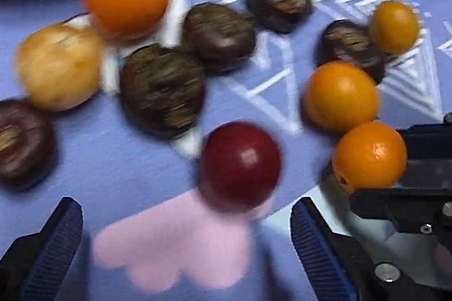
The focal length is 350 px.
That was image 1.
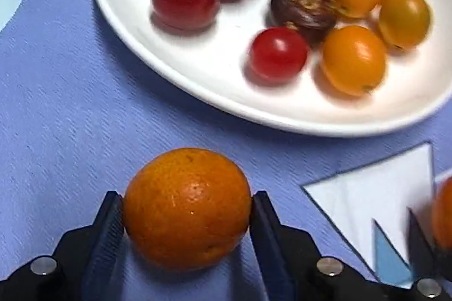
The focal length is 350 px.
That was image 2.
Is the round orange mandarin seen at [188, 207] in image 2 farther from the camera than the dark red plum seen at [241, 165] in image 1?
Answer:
no
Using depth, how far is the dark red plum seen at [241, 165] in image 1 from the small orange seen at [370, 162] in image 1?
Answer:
approximately 2.3 inches
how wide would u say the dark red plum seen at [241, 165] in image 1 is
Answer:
approximately 1.4 inches
